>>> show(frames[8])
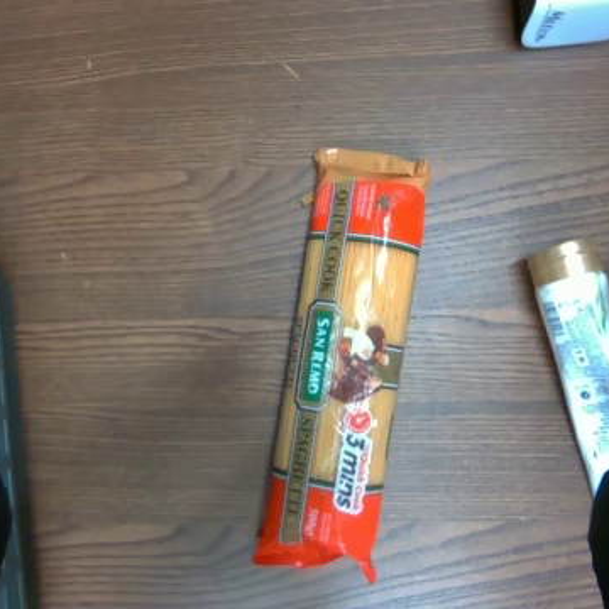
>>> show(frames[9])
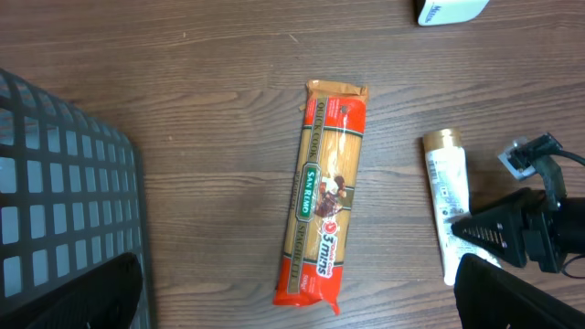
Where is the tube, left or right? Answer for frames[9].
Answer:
right
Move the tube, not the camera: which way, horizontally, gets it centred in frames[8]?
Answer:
left
